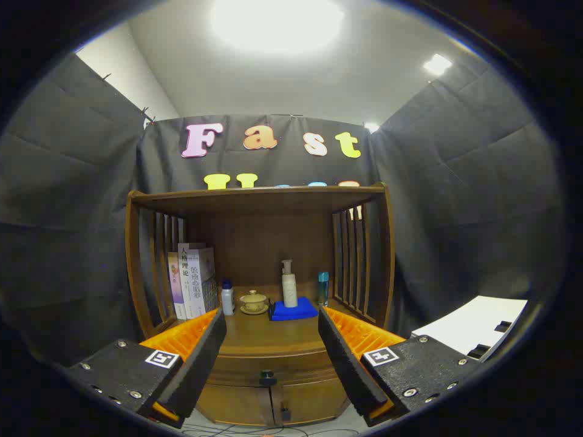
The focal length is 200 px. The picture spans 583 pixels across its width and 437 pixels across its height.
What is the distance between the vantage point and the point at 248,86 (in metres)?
1.878

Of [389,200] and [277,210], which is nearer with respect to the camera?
[389,200]

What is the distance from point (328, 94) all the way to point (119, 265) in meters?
2.844

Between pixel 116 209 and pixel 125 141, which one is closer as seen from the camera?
pixel 116 209

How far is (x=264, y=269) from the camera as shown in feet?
2.212

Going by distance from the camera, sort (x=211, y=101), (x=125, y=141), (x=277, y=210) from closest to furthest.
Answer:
1. (x=277, y=210)
2. (x=125, y=141)
3. (x=211, y=101)

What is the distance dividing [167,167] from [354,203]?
3.675ft

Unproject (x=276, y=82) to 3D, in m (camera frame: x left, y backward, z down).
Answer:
(0.121, -1.843, -1.891)

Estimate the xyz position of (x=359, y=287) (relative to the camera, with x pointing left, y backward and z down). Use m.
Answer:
(-0.196, -0.502, 0.219)

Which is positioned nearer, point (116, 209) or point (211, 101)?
point (116, 209)

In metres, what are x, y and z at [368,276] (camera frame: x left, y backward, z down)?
(-0.199, -0.461, 0.165)

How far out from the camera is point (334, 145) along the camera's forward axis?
56.63 inches

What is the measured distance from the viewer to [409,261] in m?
1.082

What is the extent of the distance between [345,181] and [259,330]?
1.240 m

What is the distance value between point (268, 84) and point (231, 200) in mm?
2347

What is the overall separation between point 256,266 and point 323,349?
1.354ft

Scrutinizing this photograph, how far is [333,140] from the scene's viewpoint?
1.449 metres

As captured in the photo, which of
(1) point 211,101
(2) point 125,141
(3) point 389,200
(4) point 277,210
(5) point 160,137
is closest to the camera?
(3) point 389,200

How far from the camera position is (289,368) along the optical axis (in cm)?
30.3

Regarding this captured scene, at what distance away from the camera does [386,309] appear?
365 mm

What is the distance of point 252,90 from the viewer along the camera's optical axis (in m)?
1.951

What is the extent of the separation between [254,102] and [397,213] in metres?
2.264

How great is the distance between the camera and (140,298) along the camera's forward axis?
0.286 metres
